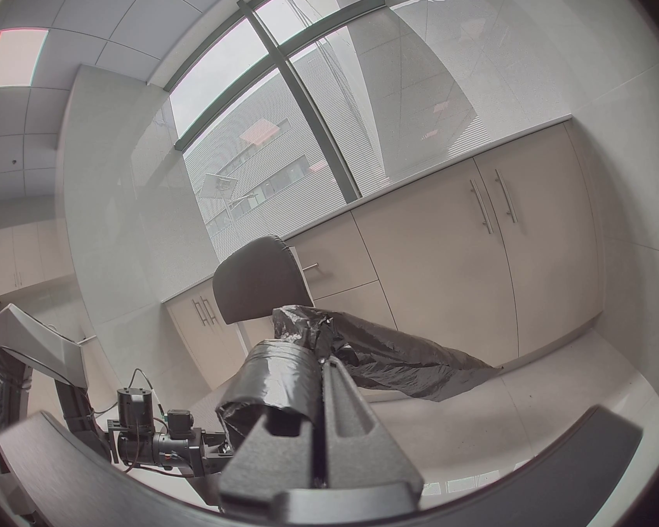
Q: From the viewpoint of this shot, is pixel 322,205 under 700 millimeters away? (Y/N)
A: N
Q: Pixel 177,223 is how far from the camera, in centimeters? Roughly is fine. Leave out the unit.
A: 122
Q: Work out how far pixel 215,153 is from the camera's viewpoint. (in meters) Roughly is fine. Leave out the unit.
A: 1.21
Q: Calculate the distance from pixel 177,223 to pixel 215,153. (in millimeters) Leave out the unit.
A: 594
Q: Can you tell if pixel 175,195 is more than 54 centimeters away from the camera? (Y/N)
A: Y
